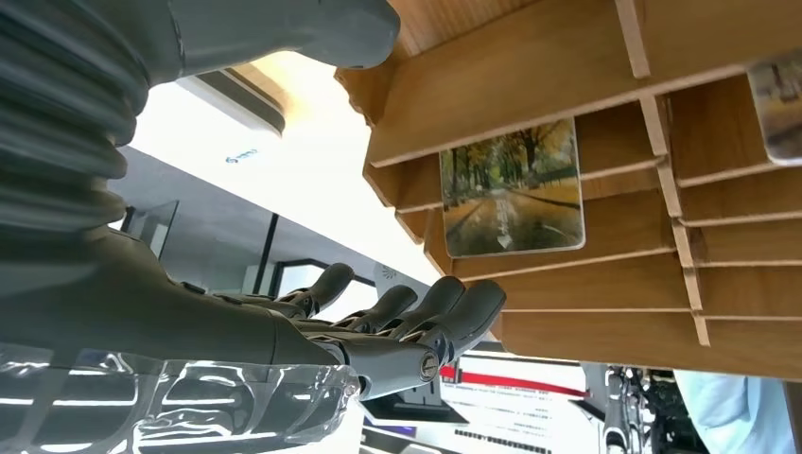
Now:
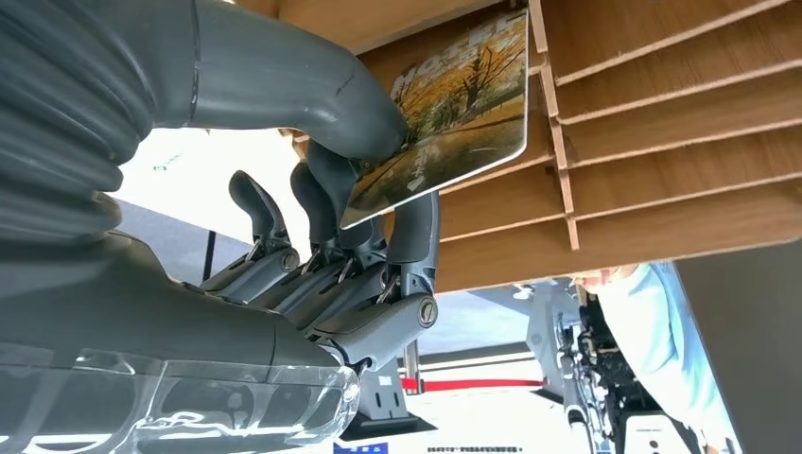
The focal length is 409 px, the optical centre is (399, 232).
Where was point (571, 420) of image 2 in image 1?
[609, 442]
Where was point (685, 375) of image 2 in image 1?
[753, 439]
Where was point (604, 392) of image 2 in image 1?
[651, 416]
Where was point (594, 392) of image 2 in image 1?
[639, 412]
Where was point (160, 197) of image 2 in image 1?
[232, 179]
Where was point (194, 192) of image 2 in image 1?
[264, 179]
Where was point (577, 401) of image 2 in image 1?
[619, 424]
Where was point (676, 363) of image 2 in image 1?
[745, 425]
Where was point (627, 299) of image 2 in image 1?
hidden
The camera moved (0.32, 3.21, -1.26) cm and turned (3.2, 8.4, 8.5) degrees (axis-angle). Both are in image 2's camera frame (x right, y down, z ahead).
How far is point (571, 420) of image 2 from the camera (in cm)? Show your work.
Match in image 1: (609, 442)
Lens distortion: small
Without the rotation = (609, 442) rotated by (-3.2, -8.4, -8.5) degrees = (571, 428)
Disparity in y = 428 - 420 = 8 px, too small to triangulate
Depth by eye ≈ 186.7 cm
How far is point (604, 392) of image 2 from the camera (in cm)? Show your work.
Match in image 1: (651, 416)
Lens distortion: small
Without the rotation = (651, 416) rotated by (-3.2, -8.4, -8.5) degrees = (603, 395)
Disparity in y = 395 - 392 = 3 px, too small to triangulate
Depth by eye ≈ 182.4 cm
